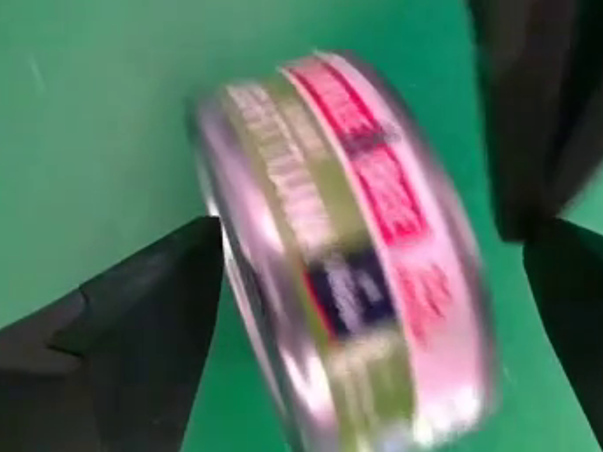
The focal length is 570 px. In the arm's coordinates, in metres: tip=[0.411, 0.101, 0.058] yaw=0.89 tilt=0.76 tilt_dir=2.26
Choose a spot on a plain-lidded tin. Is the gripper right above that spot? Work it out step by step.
Plain-lidded tin: pixel (349, 246)
Where the gripper would land: (381, 238)
Error right in the picture ≈ -0.011 m
Error up in the picture ≈ -0.006 m
Picture right, in the arm's axes = (cos(yaw), sin(yaw)) = (cos(0.89), sin(0.89)) = (0.629, 0.777)
Picture up, in the arm's axes = (-sin(yaw), cos(yaw)) = (-0.777, 0.629)
Move = error right · picture right + error up · picture up = -0.011 · (0.629, 0.777) + (-0.006) · (-0.777, 0.629) = (-0.002, -0.012) m
Goal = tip + move = (0.411, 0.101) + (-0.002, -0.012) = (0.409, 0.089) m
Distance to move = √((-0.002)² + (-0.012)²) = 0.012 m
Lined up (within 0.02 m)? 0.012 < 0.02, so yes
